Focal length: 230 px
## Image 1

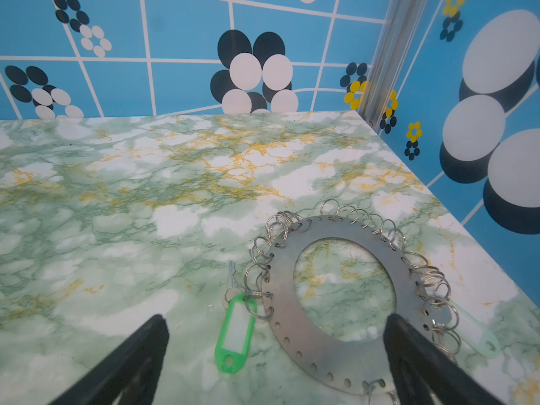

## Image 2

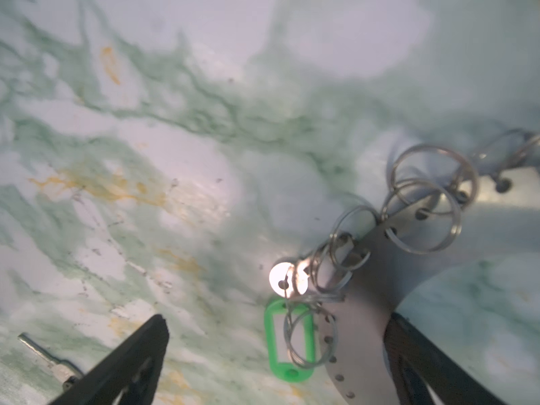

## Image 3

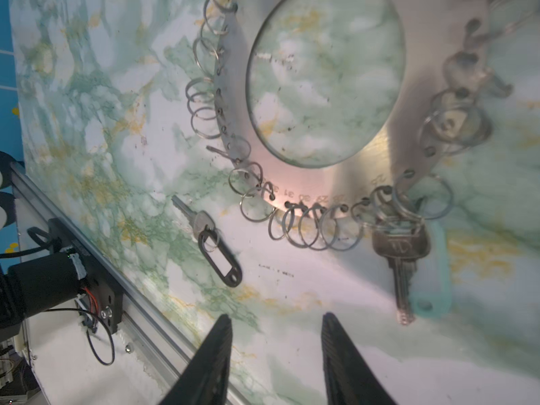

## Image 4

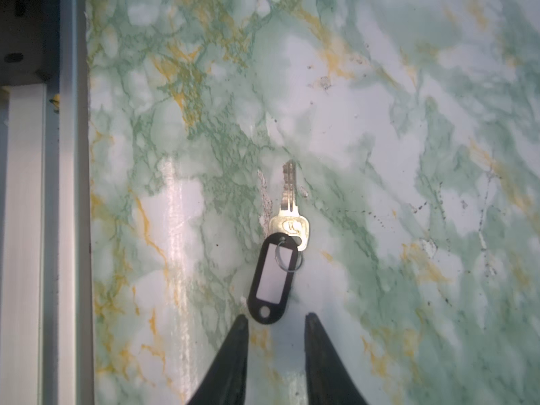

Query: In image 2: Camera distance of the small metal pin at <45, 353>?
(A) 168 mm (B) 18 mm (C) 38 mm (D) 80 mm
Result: A
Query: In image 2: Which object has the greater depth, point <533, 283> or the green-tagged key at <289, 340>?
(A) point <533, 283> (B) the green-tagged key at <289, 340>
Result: B
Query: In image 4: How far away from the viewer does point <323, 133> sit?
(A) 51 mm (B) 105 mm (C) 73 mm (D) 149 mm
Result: D
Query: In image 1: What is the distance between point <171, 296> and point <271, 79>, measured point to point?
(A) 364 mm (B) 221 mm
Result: A
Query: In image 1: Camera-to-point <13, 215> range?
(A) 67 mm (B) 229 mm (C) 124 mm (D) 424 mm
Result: B
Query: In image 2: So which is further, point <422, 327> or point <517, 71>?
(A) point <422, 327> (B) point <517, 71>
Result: A
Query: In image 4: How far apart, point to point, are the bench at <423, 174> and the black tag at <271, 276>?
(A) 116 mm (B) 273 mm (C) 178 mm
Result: A
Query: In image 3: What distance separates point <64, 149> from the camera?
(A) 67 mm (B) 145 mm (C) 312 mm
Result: C
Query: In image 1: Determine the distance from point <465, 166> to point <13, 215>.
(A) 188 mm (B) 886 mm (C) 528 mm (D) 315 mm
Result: C
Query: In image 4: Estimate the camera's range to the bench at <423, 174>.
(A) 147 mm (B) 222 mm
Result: A
